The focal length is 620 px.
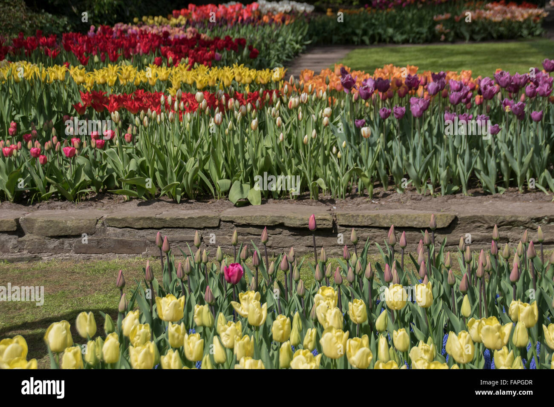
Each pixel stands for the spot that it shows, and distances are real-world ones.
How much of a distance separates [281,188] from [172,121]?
1.03 m

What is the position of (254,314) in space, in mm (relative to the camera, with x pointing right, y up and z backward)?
(-73, -362, -2020)

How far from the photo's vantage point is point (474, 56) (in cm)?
1239

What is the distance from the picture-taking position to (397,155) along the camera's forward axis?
4516 mm

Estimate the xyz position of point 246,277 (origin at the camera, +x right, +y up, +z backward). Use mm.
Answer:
(-173, -423, -3523)

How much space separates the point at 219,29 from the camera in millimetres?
12758

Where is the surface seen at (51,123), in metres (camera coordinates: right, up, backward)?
(-1.89, 0.68, -5.21)

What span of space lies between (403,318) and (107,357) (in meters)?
1.20

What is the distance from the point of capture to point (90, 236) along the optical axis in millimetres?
4188

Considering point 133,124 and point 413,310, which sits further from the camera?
point 133,124

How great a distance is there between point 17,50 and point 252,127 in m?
4.40

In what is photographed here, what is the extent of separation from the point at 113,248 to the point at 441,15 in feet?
44.2

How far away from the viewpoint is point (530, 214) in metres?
3.97

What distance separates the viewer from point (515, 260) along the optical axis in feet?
8.09

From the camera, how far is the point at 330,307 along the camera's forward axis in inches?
82.2

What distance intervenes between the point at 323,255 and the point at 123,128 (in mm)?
3581

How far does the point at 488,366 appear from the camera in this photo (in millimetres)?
2184

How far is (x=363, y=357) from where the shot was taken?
175 cm

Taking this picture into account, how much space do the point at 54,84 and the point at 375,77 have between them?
3170 mm

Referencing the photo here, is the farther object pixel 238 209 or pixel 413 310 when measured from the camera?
pixel 238 209
